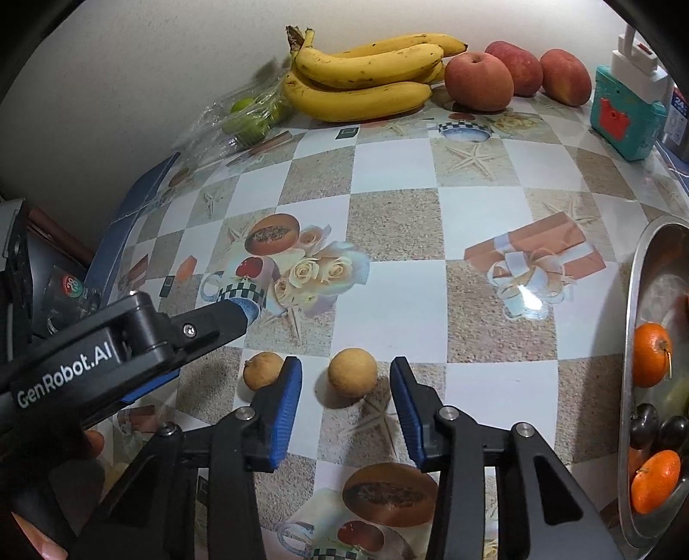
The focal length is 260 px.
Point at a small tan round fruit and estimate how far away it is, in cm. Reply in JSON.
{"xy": [352, 370], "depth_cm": 12.4}
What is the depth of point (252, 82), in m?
0.30
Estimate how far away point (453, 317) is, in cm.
13.7
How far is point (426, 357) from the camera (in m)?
0.13
